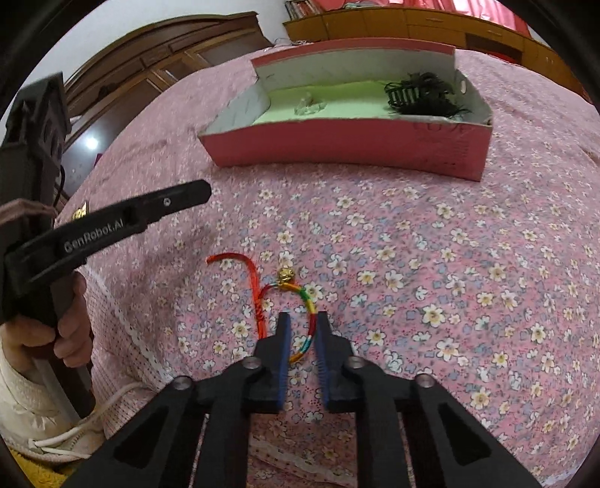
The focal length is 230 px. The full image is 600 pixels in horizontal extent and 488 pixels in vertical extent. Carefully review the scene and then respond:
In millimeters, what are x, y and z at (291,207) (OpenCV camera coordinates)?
(-7, -40, 170)

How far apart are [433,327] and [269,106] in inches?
13.93

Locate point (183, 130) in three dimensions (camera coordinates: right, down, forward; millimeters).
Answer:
(-240, -265, 371)

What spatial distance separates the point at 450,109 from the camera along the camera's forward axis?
155 millimetres

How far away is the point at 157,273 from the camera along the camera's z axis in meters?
0.182

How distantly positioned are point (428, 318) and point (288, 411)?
3.35 inches

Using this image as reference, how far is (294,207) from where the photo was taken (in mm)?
169

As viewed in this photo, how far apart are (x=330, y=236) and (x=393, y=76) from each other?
0.781 feet

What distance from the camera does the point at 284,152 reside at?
0.622ft

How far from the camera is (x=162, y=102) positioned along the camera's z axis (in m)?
0.525

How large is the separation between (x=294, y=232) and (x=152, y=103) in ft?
2.786

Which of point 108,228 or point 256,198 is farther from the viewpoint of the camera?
point 256,198

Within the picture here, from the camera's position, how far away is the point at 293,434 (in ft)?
0.308

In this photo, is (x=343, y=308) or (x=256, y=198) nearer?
(x=343, y=308)

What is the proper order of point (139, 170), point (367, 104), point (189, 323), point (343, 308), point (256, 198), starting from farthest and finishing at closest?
1. point (139, 170)
2. point (367, 104)
3. point (256, 198)
4. point (189, 323)
5. point (343, 308)

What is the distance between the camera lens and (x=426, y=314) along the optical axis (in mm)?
100

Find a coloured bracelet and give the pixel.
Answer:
(305,318)

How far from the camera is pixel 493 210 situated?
0.114m
